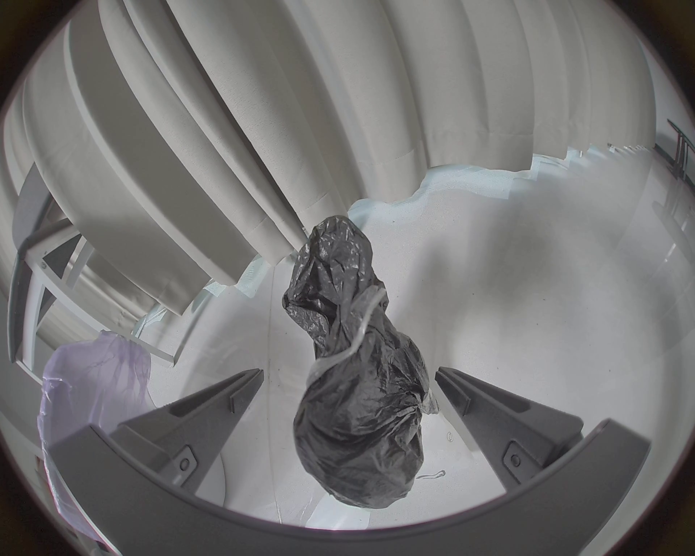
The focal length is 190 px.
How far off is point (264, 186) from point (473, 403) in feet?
0.956

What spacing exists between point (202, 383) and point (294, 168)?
39.9cm

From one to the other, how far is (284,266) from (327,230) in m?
0.331

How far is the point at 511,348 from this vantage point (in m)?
0.154

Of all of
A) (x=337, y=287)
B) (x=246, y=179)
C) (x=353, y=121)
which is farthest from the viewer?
(x=353, y=121)

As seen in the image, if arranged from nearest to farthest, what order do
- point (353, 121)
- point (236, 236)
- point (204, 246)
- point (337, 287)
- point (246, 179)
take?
point (337, 287)
point (246, 179)
point (353, 121)
point (204, 246)
point (236, 236)

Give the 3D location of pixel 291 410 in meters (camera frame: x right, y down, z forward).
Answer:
(-0.069, 0.165, 0.200)

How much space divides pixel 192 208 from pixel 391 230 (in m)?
0.365

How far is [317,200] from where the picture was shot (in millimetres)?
262

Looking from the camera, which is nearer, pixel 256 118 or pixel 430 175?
pixel 256 118

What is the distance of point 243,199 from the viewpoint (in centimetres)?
24.6

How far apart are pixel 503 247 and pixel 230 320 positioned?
502mm

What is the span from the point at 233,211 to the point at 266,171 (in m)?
0.085

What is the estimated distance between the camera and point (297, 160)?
0.705 ft

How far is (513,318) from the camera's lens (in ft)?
0.557

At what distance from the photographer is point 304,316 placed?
0.078m

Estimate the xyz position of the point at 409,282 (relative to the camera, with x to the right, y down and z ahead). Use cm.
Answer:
(8.7, 0.5, 25.3)

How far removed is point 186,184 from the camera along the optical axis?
24.4 cm

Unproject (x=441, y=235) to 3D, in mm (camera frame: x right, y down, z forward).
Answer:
(154, -71, 283)

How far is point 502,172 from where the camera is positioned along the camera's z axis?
29.3 cm

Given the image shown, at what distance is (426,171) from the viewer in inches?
13.76

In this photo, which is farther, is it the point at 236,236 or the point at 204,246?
the point at 236,236

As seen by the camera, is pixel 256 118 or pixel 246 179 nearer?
pixel 256 118
